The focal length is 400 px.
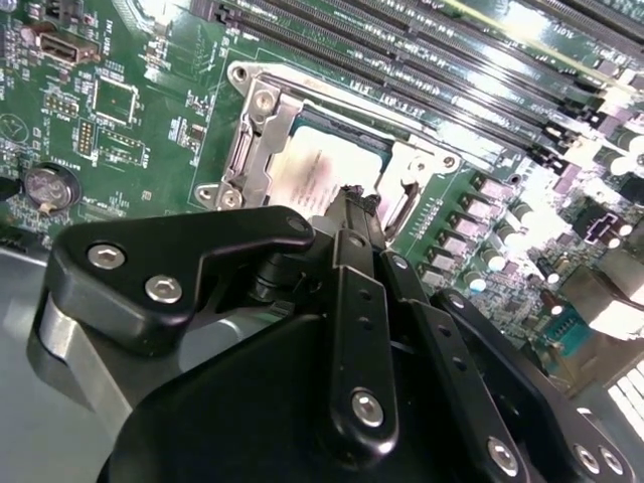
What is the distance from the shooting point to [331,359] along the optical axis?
71mm

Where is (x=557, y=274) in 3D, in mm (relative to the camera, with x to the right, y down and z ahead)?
(113, 17, 188)

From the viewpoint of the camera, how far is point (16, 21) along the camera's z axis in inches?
5.82

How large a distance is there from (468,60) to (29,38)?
159 mm

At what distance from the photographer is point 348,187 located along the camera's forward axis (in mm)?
167

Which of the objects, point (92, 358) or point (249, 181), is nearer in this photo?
point (92, 358)

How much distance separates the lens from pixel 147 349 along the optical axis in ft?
0.23

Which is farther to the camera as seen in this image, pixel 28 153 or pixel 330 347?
pixel 28 153

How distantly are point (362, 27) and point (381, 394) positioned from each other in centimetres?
12.9

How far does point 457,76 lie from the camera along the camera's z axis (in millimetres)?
152

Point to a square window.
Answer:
(320, 169)

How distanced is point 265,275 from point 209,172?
0.09m

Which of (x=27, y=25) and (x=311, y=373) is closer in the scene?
(x=311, y=373)

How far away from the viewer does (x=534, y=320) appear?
0.714 feet

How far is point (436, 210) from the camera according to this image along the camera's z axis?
18.4 centimetres

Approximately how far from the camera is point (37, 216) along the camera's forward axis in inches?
7.53

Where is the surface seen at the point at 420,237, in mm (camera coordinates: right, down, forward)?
(48, -1, 192)

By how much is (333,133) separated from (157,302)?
0.370 ft
